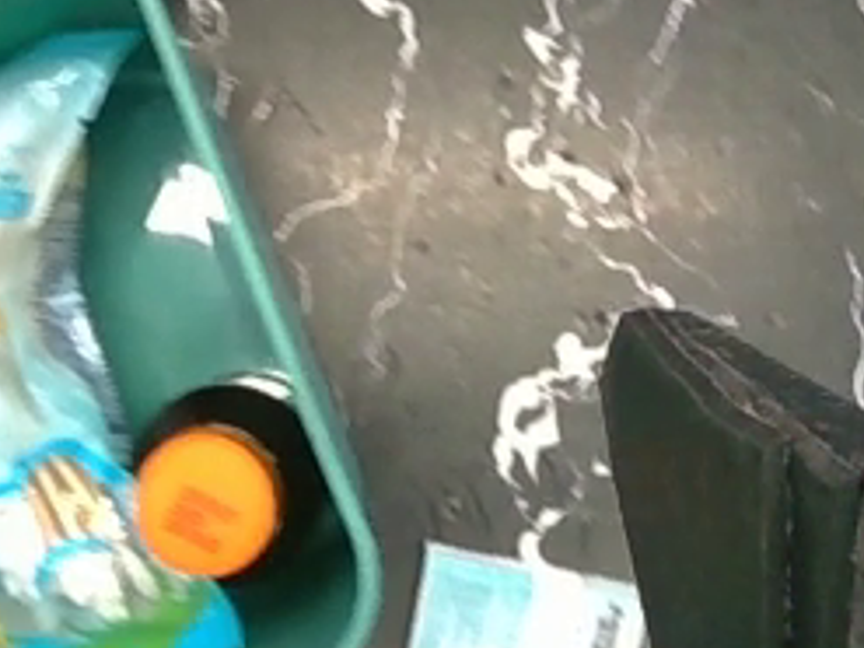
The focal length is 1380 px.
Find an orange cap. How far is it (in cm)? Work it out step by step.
Position in the image: (208, 478)
Opposite edges: (209, 425), (209, 576)
Span in the image = 576 − 425 = 151 px
Real span ≈ 3.0 cm
Distance = focal length × real span / span in the image = 1380 × 3.0 / 151 = 27.4 cm
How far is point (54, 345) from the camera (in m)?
0.328
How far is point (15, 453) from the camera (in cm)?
30.0
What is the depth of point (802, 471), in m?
0.098
